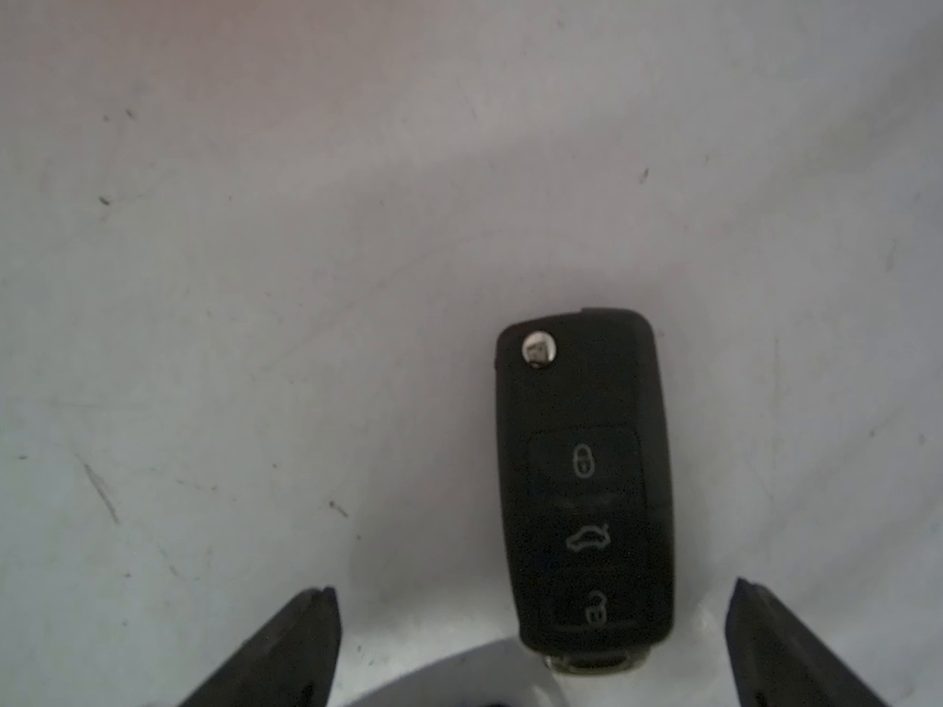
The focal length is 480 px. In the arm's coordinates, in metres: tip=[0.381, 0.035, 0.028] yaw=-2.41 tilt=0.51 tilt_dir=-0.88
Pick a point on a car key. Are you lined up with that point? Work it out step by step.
Car key: at (582, 485)
Going straight down, the gripper lands at: (535, 616)
Error right in the picture ≈ 0.009 m
Error up in the picture ≈ 0.025 m
Picture right, in the arm's axes = (cos(yaw), sin(yaw)) = (cos(-2.41), sin(-2.41)) = (-0.744, -0.668)
Picture up, in the arm's axes = (-sin(yaw), cos(yaw)) = (0.668, -0.744)
Move = error right × picture right + error up × picture up = 0.009 × (-0.744, -0.668) + 0.025 × (0.668, -0.744) = (0.010, -0.025) m
Goal = tip + move = (0.381, 0.035) + (0.010, -0.025) = (0.391, 0.010) m
Length of the move = √(0.010² + (-0.025)²) = 0.027 m
Lined up (within 0.02 m)? 0.027 ≥ 0.02, so no
